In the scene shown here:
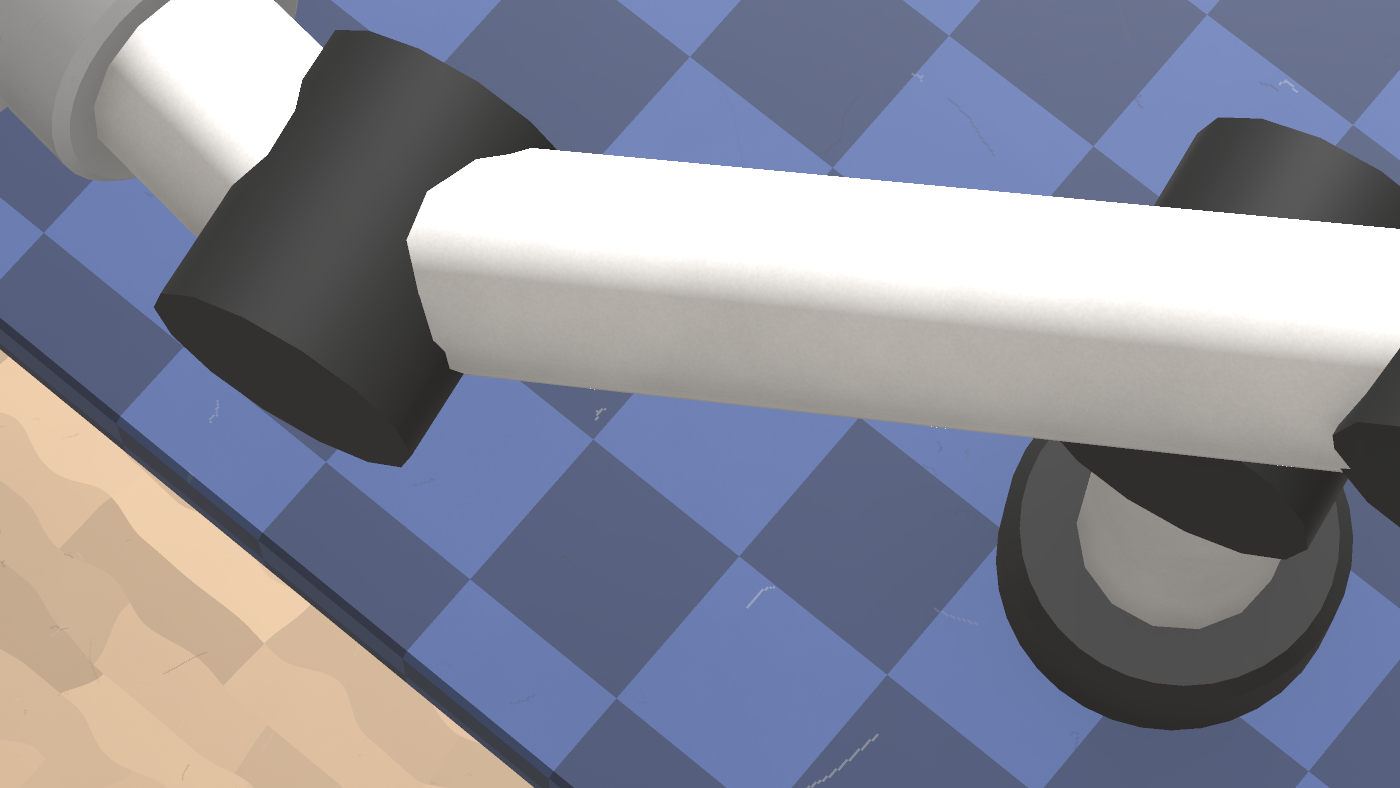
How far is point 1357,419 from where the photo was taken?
39.74 inches

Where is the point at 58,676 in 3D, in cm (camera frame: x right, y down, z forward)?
(-28.5, 12.5, 215.5)

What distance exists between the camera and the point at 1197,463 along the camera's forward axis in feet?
3.558

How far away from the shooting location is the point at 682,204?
1.075 metres

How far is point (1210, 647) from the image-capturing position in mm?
1248

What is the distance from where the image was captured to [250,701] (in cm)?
215.2

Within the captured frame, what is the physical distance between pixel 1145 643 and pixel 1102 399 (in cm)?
21.8

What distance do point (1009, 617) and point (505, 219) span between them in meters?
0.250

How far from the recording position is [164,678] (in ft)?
7.070

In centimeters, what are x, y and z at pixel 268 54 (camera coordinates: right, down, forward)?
(-10.0, -7.9, 112.3)

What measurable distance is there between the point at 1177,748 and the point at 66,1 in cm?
36.1

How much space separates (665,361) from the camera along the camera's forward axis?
107.7cm

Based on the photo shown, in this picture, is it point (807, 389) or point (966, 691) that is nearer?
point (807, 389)

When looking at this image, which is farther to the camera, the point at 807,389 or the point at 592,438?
the point at 592,438

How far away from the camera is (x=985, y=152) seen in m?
1.327

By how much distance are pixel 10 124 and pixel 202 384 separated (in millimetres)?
92

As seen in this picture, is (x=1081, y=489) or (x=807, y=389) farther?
(x=1081, y=489)

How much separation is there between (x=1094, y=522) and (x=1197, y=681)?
54mm

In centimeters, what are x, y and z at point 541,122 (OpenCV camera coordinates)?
(-4.3, -7.4, 132.8)

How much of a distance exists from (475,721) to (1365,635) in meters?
0.237

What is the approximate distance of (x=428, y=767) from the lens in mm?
2144
